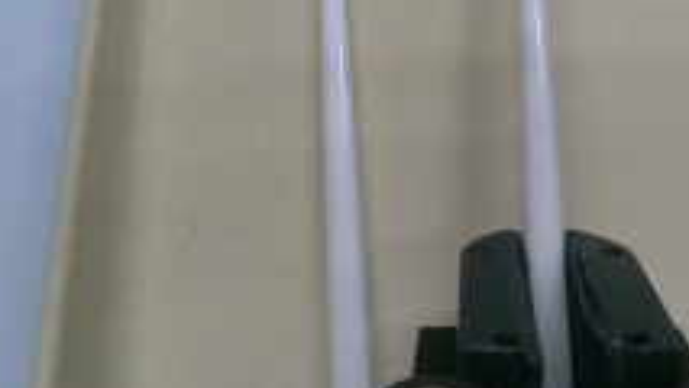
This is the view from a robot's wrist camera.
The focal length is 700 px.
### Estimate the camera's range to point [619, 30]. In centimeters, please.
15 centimeters

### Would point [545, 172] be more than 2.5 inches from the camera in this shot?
Yes

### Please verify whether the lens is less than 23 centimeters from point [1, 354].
Yes

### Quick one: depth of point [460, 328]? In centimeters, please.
8 centimeters

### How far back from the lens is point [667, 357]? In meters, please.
0.07 meters

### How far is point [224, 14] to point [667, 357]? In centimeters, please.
12 centimeters

